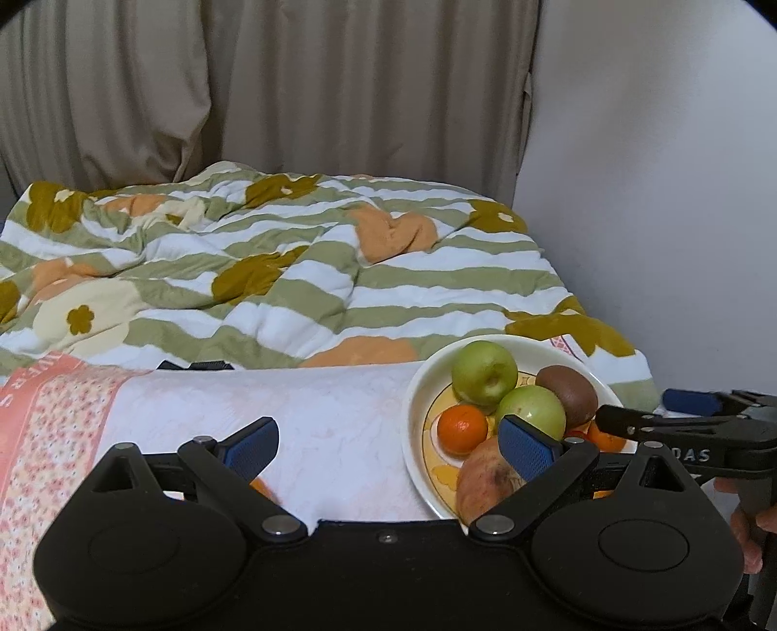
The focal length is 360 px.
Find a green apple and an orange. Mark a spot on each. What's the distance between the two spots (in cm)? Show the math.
Green apple: at (484, 373), depth: about 26.4 cm
Orange: at (462, 425), depth: about 24.5 cm
Offset in the image plane: about 4.0 cm
Depth offset = 26.4 - 24.5 = 1.9 cm
Straight-line distance = sqrt(offset in the image plane^2 + depth offset^2) = sqrt(4.0^2 + 1.9^2) = 4.4 cm
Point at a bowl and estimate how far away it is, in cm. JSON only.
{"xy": [427, 389], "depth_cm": 28.2}
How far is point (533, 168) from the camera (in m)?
1.071
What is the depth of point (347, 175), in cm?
114.1
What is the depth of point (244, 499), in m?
0.070
